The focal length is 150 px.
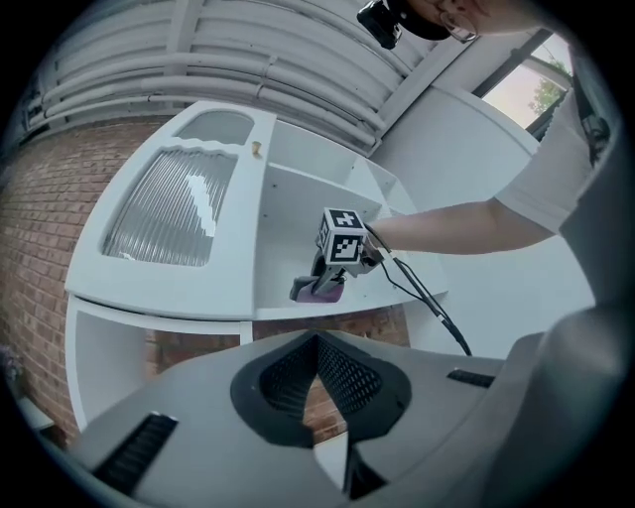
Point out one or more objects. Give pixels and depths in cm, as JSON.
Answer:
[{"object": "cloth", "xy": [325, 293], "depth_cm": 34.7}]

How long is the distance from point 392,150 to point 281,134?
1106mm

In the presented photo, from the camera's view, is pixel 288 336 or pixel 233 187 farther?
pixel 233 187

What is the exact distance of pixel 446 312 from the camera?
487 mm

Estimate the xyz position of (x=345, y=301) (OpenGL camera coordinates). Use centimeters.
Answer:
(10.6, -17.5, -54.2)

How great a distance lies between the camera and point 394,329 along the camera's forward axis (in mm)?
704

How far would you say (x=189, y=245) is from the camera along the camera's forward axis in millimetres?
165

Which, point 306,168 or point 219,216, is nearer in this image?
point 219,216

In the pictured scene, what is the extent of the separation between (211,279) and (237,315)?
53 mm

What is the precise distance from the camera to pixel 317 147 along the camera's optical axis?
1.832ft

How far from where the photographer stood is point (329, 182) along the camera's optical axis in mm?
391

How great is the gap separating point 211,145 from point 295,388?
1.361 feet

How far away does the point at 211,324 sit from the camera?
0.488 feet

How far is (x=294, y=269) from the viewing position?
50.4cm

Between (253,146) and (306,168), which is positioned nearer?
(253,146)

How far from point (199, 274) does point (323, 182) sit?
1.151 ft

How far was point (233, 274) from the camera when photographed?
0.567 feet

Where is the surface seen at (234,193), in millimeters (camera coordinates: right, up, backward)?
(-137, 100, -220)
